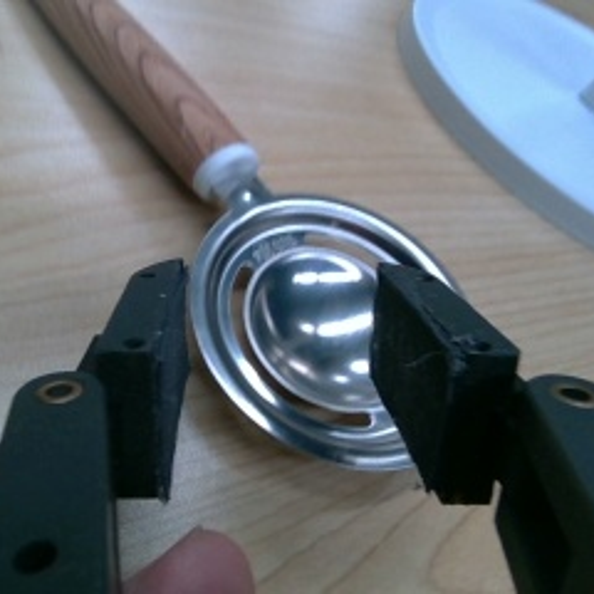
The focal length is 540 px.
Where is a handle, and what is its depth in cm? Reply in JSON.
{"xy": [179, 117], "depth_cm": 14.0}
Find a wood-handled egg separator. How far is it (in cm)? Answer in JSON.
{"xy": [295, 248], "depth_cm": 12.8}
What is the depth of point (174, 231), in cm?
14.2
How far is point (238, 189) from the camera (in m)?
0.138
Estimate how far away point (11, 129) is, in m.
0.143
